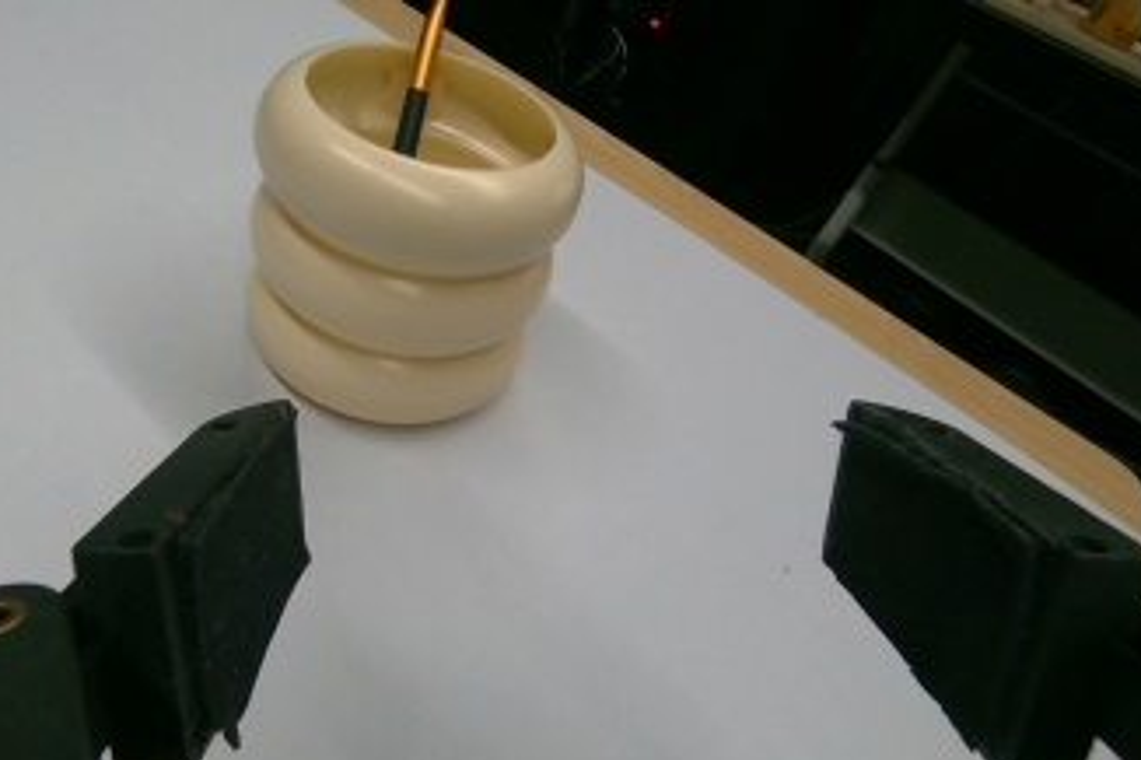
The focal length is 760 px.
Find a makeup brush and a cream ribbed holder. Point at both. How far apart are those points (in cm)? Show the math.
Makeup brush: at (414, 103), depth ~ 25.7 cm
Cream ribbed holder: at (404, 239), depth ~ 21.1 cm
Gap in the image plane ~ 5.7 cm
Depth gap = 25.7 - 21.1 = 4.6 cm
Distance = sqrt(gap in the image plane**2 + depth gap**2) = sqrt(5.7**2 + 4.6**2) = 7.3 cm
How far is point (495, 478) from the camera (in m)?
0.27
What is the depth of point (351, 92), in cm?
26.2
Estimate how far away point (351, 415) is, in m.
0.26
